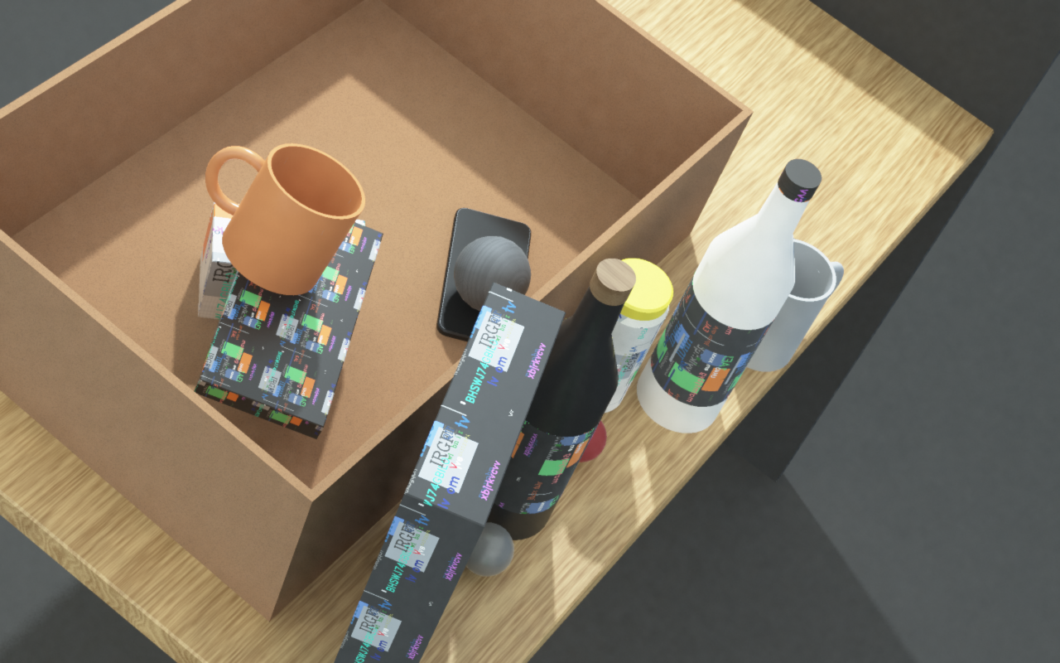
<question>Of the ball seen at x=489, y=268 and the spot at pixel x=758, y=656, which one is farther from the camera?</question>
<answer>the spot at pixel x=758, y=656</answer>
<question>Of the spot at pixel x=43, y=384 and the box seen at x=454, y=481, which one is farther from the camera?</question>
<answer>the spot at pixel x=43, y=384</answer>
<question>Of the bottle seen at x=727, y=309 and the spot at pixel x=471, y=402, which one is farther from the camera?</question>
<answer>the bottle seen at x=727, y=309</answer>
